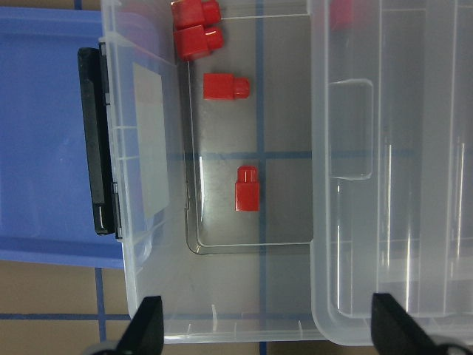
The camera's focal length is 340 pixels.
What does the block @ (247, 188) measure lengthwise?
around 5.8 cm
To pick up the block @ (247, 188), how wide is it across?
around 3.1 cm
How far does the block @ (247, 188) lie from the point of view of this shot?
around 43.5 cm
